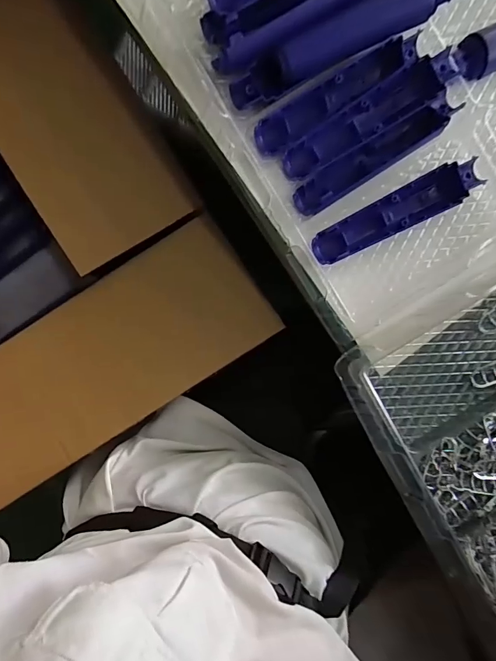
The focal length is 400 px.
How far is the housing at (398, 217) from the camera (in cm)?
38.0
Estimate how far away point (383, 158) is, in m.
0.361
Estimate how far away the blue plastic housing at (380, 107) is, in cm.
36.7
